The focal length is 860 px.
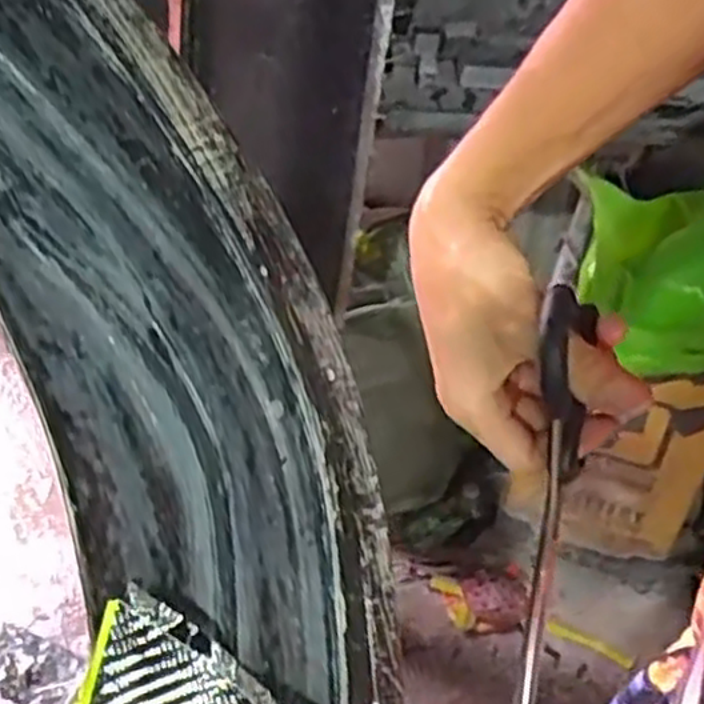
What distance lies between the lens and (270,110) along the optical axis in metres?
1.13

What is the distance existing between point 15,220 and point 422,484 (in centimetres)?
133.7

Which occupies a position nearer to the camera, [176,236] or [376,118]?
[176,236]

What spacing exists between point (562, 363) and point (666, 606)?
1.34 m

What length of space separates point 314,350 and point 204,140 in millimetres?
113

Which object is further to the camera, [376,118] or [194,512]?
[376,118]

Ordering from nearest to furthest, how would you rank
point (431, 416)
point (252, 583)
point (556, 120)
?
point (252, 583) < point (556, 120) < point (431, 416)

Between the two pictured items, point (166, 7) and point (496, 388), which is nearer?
point (496, 388)

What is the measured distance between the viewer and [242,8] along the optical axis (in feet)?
3.57

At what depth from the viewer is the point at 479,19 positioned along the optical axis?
43.74 inches

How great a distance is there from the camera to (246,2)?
42.70 inches

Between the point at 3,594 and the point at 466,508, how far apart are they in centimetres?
90.7

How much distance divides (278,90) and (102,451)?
803 mm

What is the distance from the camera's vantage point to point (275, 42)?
1041mm

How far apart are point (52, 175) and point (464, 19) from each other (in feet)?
2.71

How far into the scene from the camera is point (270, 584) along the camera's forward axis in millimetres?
382

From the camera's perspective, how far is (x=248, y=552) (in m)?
0.38

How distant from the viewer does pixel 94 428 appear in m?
0.41

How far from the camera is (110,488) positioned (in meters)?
0.40

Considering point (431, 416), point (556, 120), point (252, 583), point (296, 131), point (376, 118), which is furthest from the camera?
point (431, 416)

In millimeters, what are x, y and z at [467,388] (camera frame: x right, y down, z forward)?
(51, 17, 395)

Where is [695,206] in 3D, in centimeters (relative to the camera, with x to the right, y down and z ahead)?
(46.0, -19.6, 122.9)

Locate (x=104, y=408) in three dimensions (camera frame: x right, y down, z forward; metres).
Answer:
(-0.122, 0.028, 0.413)
